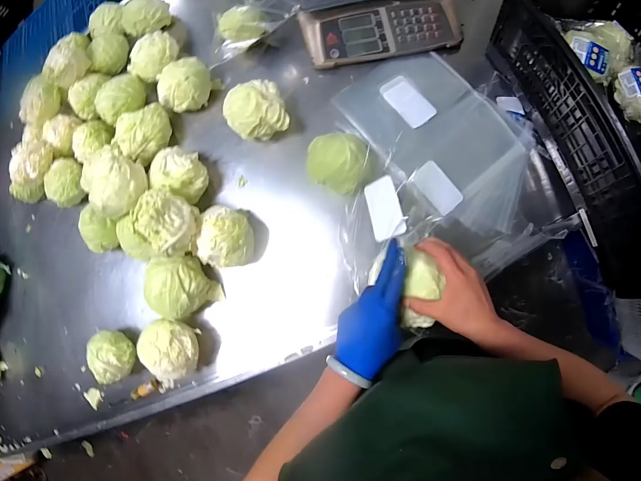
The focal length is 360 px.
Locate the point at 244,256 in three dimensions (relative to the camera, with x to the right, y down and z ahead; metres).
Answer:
(-0.138, 0.028, 0.650)

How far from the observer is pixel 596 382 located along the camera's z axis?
314 mm

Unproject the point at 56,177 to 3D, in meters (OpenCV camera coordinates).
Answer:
(-0.652, -0.175, 0.712)

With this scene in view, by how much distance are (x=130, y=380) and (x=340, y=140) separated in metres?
0.73

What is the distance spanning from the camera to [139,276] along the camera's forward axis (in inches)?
30.36

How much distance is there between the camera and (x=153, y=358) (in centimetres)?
62.0

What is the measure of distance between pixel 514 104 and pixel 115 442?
2491 mm

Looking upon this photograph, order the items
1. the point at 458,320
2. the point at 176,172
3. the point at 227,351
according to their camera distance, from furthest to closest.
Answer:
the point at 227,351
the point at 176,172
the point at 458,320

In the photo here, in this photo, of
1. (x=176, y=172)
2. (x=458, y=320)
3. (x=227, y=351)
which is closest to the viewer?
(x=458, y=320)

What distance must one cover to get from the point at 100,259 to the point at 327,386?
690 mm

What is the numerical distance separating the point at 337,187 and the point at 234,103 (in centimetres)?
25.2

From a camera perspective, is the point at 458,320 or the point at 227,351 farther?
the point at 227,351

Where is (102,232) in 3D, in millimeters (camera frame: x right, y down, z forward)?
(-481, -28, 694)

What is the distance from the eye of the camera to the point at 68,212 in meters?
0.82

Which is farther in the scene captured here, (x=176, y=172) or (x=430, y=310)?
(x=176, y=172)

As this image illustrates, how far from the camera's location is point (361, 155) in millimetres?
616

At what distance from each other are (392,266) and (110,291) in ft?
2.28

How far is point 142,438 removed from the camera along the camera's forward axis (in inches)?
63.28

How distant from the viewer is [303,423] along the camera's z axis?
41.7 cm

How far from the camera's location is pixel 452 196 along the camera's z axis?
0.67 m

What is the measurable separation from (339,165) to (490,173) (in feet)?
1.04

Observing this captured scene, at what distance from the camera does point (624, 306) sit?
3.392 feet
